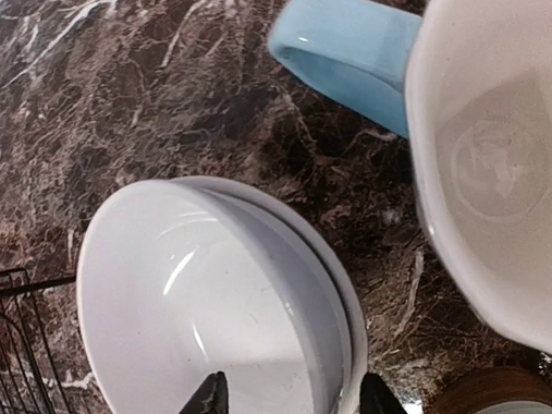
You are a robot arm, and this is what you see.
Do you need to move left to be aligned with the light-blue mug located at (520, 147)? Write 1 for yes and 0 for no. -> 0
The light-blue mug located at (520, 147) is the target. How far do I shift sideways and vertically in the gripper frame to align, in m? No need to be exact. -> The sideways and vertical offset from the gripper's axis to the light-blue mug located at (520, 147) is 0.09m right and 0.05m up.
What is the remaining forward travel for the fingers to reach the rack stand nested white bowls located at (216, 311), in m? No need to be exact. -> The forward offset of the rack stand nested white bowls located at (216, 311) from the gripper's fingertips along the gripper's axis is 0.04m.
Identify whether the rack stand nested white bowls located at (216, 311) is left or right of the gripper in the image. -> To line up with the rack stand nested white bowls located at (216, 311), the gripper must shift left.
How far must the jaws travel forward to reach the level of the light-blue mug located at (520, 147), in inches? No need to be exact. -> In the gripper's forward direction, the gap from the tips to the light-blue mug located at (520, 147) measures 3in.
